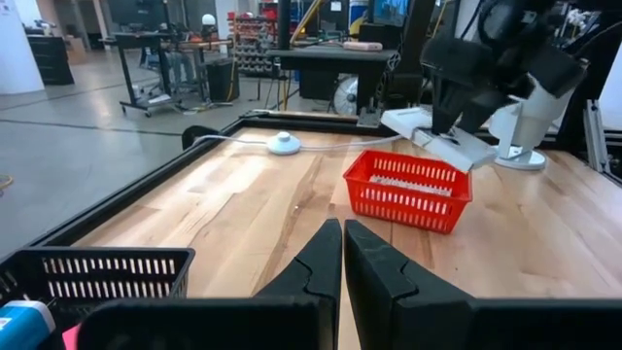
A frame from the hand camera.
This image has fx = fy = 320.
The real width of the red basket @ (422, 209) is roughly 15.7 cm.
